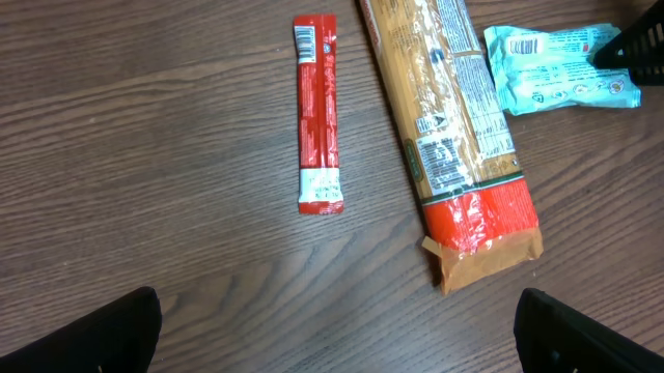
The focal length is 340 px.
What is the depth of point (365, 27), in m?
0.279
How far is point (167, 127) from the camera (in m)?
0.245
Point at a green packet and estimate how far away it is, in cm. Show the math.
Pixel: (560, 66)
Opposite edges: (560, 31), (565, 106)
Size in pixels = √((565 − 560)² + (106 − 31)²) = 75 px
Actual size ≈ 6.2 cm
Depth = focal length × actual size ÷ size in pixels = 340 × 6.2 ÷ 75 = 28.1 cm
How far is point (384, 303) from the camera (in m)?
0.255
